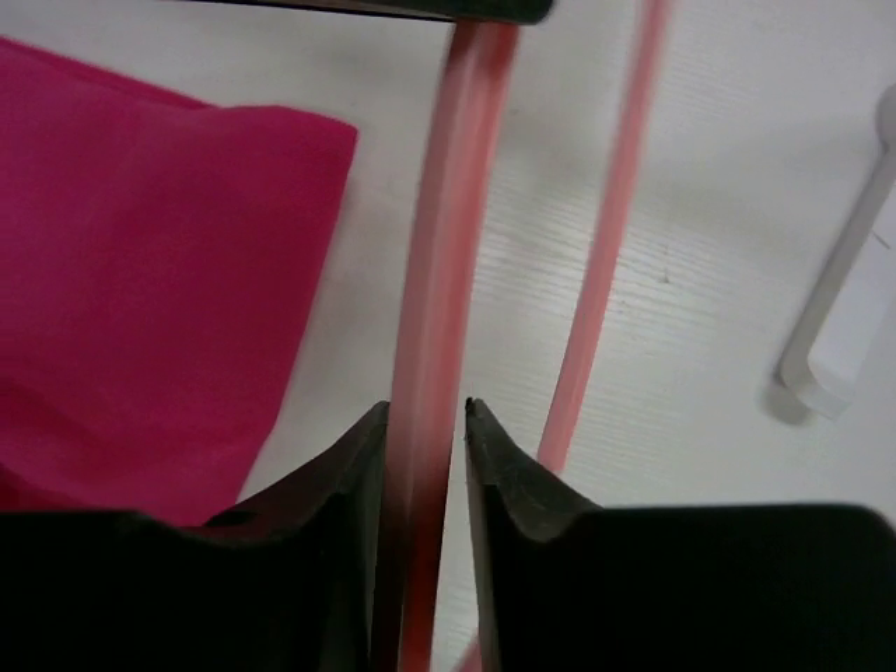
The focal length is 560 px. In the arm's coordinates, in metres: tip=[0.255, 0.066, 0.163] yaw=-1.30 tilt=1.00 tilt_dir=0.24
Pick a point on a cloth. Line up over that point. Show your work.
Cloth: pixel (170, 217)
Spot straight below the gripper: (431, 411)
Gap right in the picture ≈ -0.117 m
Gap up in the picture ≈ 0.087 m
Picture right, in the arm's axes = (cos(yaw), sin(yaw)) = (cos(-1.30), sin(-1.30)) = (0.267, -0.964)
Picture up, in the arm's axes = (-sin(yaw), cos(yaw)) = (0.964, 0.267)
Move = gap right × picture right + gap up × picture up = -0.117 × (0.267, -0.964) + 0.087 × (0.964, 0.267) = (0.053, 0.136) m
Goal = tip + move = (0.255, 0.066) + (0.053, 0.136) = (0.308, 0.202) m
Length of the move = √(0.053² + 0.136²) = 0.146 m
Lined up already (within 0.02 m)? 0.146 ≥ 0.02, so no
